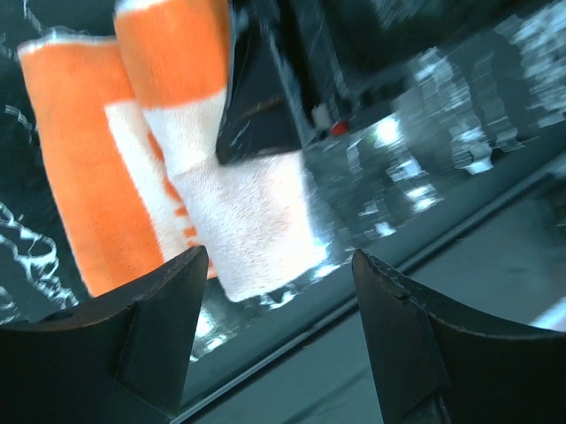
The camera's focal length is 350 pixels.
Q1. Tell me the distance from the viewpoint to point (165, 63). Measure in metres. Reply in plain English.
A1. Its depth is about 0.179 m.

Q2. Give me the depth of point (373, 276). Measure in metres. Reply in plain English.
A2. About 0.121 m.

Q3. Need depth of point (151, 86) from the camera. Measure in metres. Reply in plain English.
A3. Roughly 0.185 m from the viewpoint.

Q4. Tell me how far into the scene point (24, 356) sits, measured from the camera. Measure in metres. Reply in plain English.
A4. Estimated at 0.048 m.

